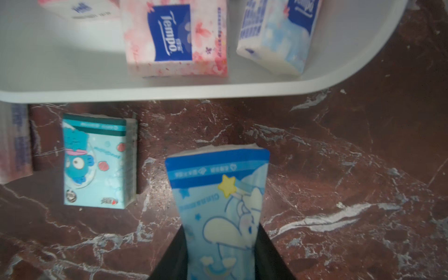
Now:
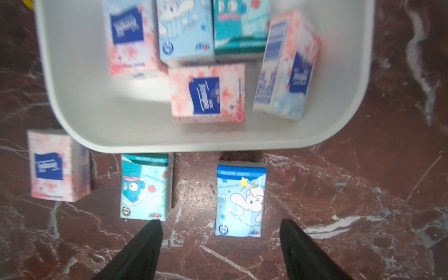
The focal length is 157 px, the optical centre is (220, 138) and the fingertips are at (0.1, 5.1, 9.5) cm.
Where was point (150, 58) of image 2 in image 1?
out of view
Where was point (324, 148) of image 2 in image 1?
[330, 118]
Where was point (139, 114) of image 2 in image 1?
[90, 70]
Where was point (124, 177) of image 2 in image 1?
[67, 151]
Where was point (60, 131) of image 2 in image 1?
out of view
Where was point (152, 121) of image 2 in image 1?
[106, 79]
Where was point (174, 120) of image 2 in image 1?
[130, 71]
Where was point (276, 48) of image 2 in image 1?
out of view
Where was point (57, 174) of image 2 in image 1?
out of view
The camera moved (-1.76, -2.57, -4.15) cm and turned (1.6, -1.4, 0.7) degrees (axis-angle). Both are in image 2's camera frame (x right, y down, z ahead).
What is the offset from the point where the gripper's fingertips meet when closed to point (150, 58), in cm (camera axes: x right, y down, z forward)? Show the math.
In image 1: out of view, so can't triangulate
Depth ≈ 15.1 cm
Right of the camera ≈ -6.7 cm
Down from the camera ≈ -7.1 cm
Offset = (right, down, depth) − fingertips = (-6.7, -7.1, 15.1) − (0.1, 5.1, 9.5) = (-6.8, -12.2, 5.6) cm
If I closed now, would that point be between the fingertips? no
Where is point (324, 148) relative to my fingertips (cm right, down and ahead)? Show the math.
In image 1: (330, 118)
Lens distortion: small
Without the rotation = (330, 118) rotated by (-1.6, 1.4, -0.7) degrees = (335, 121)
Shift in y = 121 − 148 = -27 px
Pixels from centre = 121 − 138 = -17 px
Depth = (focal length × move down − pixels from centre × move ahead) ÷ shift = (157 × (-2.57) − (-17) × (-4.15)) ÷ (-27) = (-403.49 − 70.55) ÷ (-27) = -474.04 ÷ (-27) = 17.6 cm
Right of the camera = (x − centre x) × depth ÷ focal length = (324 − 220) × 17.6 ÷ 157 = 11.7 cm
Down from the camera = (y − centre y) × depth ÷ focal length = (148 − 138) × 17.6 ÷ 157 = 1.1 cm
Offset = (right, down, depth) − fingertips = (11.7, 1.1, 17.6) − (0.1, 5.1, 9.5) = (11.6, -4.0, 8.1) cm
If I closed now, would that point be between the fingertips? no
